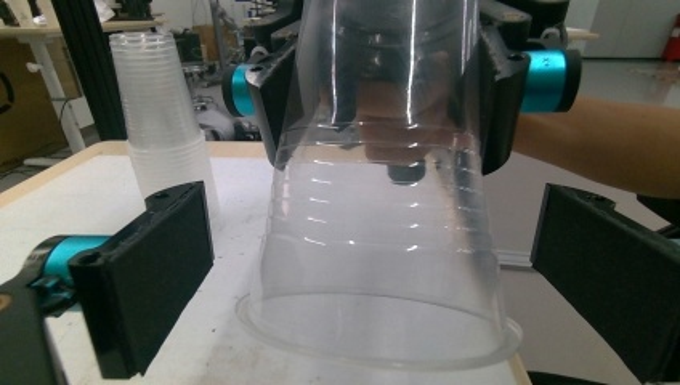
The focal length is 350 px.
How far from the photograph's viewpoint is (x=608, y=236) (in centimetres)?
8.8

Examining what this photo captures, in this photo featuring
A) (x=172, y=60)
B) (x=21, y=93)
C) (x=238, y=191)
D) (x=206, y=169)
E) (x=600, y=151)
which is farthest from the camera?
(x=21, y=93)

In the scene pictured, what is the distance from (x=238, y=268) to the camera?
30.7 cm

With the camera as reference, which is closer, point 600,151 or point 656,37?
point 600,151

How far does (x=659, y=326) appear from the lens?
75mm

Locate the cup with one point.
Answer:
(377, 241)

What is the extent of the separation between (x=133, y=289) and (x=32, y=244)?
1.205 ft

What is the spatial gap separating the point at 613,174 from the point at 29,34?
225.4 centimetres

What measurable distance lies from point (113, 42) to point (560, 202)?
0.327 meters

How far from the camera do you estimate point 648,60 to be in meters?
3.939

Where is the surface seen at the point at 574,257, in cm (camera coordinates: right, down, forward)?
(6.8, 1.9, 9.9)

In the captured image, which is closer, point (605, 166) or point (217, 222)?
point (605, 166)

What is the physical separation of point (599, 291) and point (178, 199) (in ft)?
0.379

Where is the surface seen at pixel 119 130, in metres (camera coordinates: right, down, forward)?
(-0.772, -0.214, 1.216)

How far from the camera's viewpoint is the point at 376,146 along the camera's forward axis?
71mm

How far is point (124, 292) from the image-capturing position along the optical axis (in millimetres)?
70

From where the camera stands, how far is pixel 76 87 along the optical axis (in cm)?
182.9

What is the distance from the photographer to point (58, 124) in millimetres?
2098
